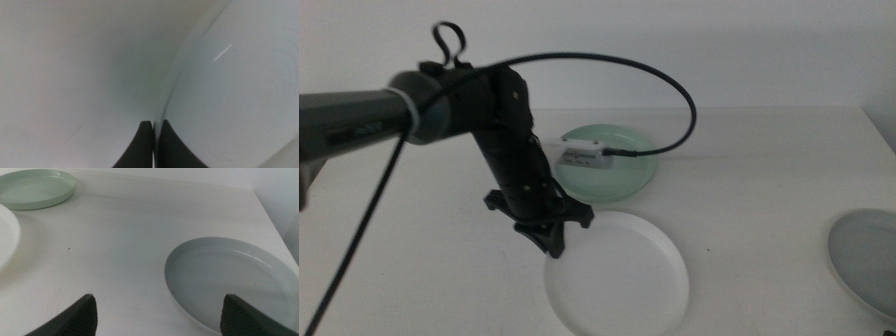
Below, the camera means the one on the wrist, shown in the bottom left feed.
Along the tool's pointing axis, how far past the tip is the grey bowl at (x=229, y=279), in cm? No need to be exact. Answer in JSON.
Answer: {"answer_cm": 17}
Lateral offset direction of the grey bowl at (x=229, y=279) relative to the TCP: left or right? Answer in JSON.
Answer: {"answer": "right"}
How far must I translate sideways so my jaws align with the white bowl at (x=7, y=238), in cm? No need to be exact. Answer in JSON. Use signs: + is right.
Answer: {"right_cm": -24}
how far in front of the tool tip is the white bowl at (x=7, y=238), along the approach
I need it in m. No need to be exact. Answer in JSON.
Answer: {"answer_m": 0.23}
